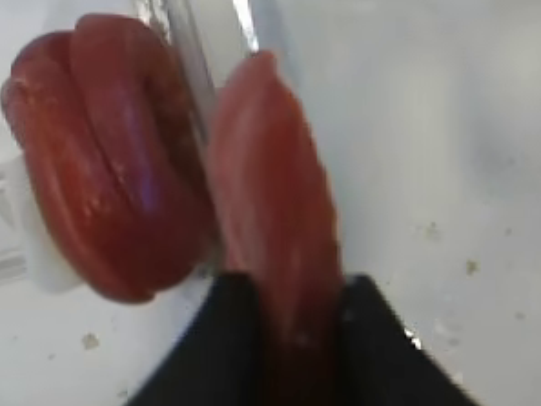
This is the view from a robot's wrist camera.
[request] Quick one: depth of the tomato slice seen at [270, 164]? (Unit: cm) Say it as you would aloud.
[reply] eleven centimetres
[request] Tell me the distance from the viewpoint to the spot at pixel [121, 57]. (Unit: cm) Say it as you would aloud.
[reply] twenty-four centimetres
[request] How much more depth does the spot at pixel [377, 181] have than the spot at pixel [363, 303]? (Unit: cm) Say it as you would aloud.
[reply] seventeen centimetres
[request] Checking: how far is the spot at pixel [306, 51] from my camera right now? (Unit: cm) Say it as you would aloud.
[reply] twenty-eight centimetres
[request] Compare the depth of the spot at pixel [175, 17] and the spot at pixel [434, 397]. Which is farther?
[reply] the spot at pixel [175, 17]
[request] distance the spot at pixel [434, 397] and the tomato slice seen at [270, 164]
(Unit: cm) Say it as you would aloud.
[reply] four centimetres
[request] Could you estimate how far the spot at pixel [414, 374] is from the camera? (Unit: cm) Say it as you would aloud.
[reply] nine centimetres
